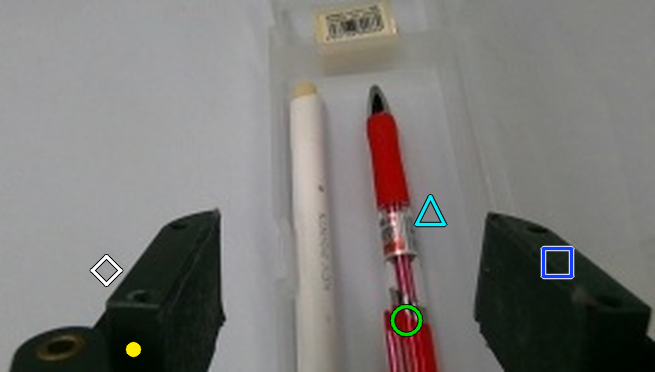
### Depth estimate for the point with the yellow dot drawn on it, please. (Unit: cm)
around 6.8 centimeters

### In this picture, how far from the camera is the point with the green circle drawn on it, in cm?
around 16.7 centimeters

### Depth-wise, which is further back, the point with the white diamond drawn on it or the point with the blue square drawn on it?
the point with the white diamond drawn on it

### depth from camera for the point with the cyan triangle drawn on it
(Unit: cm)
around 19.5 centimeters

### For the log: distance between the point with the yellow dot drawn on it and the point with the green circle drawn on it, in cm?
around 11.3 centimeters

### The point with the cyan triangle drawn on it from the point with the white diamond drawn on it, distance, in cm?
around 12.4 centimeters

